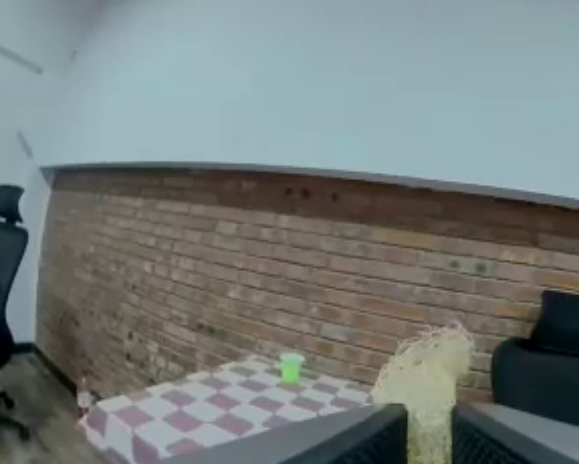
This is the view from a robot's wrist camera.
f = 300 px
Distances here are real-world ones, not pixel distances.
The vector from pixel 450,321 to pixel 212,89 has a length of 133 cm.
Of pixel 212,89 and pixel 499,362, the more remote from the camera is pixel 212,89.
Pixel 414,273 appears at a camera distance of 92 cm.
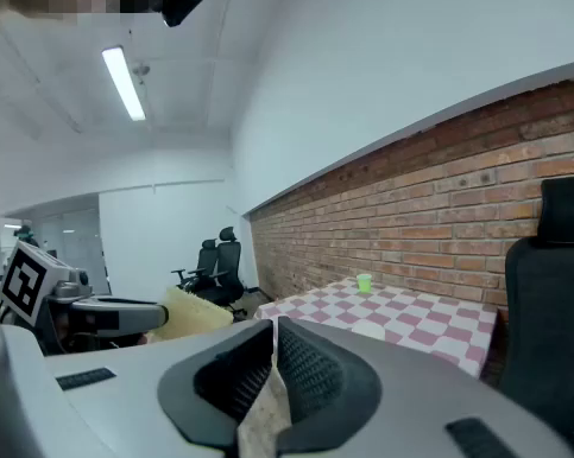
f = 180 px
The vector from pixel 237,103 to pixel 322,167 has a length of 264 cm.
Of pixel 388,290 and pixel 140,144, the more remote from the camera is pixel 140,144.
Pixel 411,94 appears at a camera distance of 51 cm.
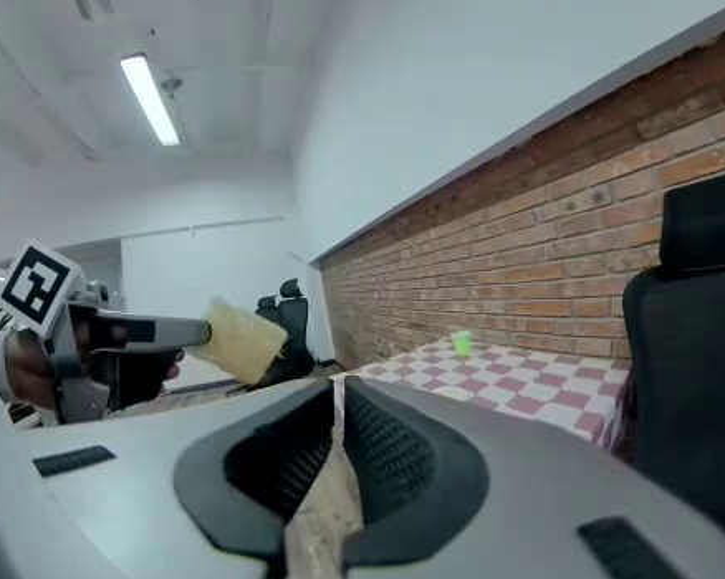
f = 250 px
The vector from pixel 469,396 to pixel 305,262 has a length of 309 cm.
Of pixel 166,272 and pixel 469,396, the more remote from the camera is pixel 166,272.
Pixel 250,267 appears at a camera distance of 321 cm.
